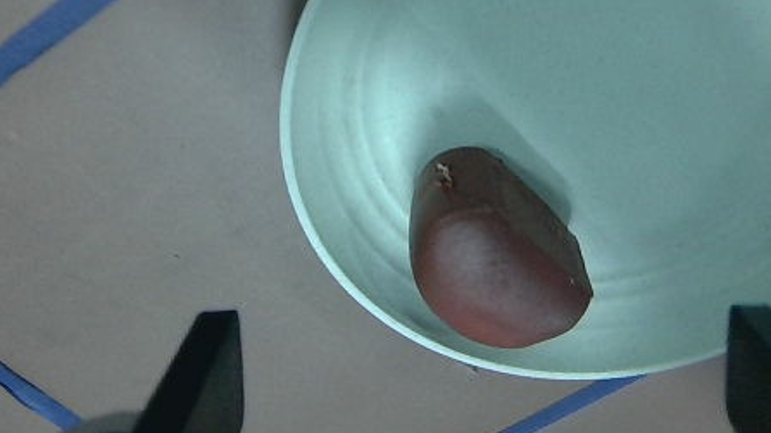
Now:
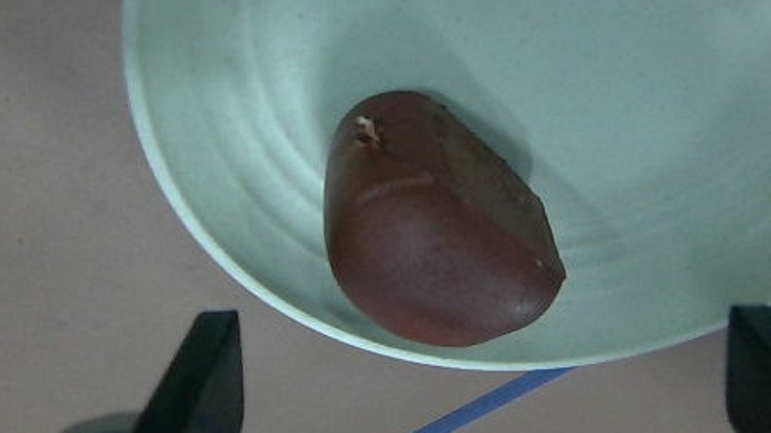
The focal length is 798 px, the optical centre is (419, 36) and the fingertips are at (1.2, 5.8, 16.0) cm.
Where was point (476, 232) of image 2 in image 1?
[523, 252]
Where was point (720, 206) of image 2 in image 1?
[725, 250]
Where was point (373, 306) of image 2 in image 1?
[445, 309]
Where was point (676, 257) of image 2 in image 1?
[690, 292]
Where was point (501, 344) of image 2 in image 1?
[545, 356]
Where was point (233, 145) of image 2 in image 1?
[344, 185]
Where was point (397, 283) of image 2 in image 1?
[463, 289]
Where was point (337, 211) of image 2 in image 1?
[419, 233]
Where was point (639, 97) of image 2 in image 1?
[653, 159]
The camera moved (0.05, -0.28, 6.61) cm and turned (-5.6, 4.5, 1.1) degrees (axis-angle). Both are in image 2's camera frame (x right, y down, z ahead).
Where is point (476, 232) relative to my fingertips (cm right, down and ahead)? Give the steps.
Same point in image 1: (523, 252)
Lens distortion: small
With the camera's turn undone = (523, 252) rotated by (5.6, -4.5, -1.1) degrees = (461, 168)
Parallax in y = 168 − 232 = -64 px
Pixels from centre = 168 − 36 = 132 px
Depth = (focal length × move down − pixels from centre × move ahead) ÷ parallax = (798 × (-0.28) − 132 × 6.61) ÷ (-64) = (-223.44 − 872.52) ÷ (-64) = -1095.96 ÷ (-64) = 17.1 cm
Right of the camera = (x − centre x) × depth ÷ focal length = (476 − 419) × 17.1 ÷ 798 = 1.2 cm
Down from the camera = (y − centre y) × depth ÷ focal length = (232 − 36) × 17.1 ÷ 798 = 4.2 cm
Offset = (right, down, depth) − fingertips = (1.2, 4.2, 17.1) − (1.2, 5.8, 16.0) = (0.0, -1.6, 1.1) cm
Between the fingers? maybe
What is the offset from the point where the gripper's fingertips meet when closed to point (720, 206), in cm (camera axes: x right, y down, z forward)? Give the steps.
Same point in image 1: (725, 250)
Lens distortion: small
With the camera's turn undone = (725, 250) rotated by (5.6, -4.5, -1.1) degrees = (653, 159)
Parallax in x = 653 − 720 = -67 px
Pixels from centre = 653 − 419 = 234 px
Depth = (focal length × move right − pixels from centre × move ahead) ÷ parallax = (798 × 0.05 − 234 × 6.61) ÷ (-67) = (39.9 − 1546.74) ÷ (-67) = -1506.84 ÷ (-67) = 22.5 cm
Right of the camera = (x − centre x) × depth ÷ focal length = (720 − 419) × 22.5 ÷ 798 = 8.5 cm
Down from the camera = (y − centre y) × depth ÷ focal length = (206 − 36) × 22.5 ÷ 798 = 4.8 cm
Offset = (right, down, depth) − fingertips = (8.5, 4.8, 22.5) − (1.2, 5.8, 16.0) = (7.3, -1.0, 6.5) cm
Between the fingers? no
